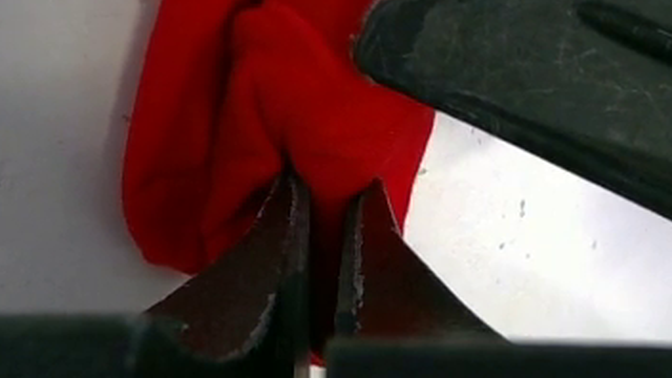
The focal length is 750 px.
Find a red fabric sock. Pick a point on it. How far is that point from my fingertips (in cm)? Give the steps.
Where the fingertips would meet: at (339, 189), depth ≈ 14.9 cm
Red fabric sock: at (251, 86), depth ≈ 13.0 cm
Forward = object depth − fingertip depth = 13.0 − 14.9 = -1.9 cm
Right of the fingertips ≈ -1.5 cm
Down from the fingertips ≈ -2.0 cm
Distance = √(forward² + right² + down²) = √((-1.9)² + (-1.5)² + (-2.0)²) = 3.1 cm
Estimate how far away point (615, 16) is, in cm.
11.5
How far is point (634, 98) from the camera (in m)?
0.117
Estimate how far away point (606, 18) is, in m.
0.115
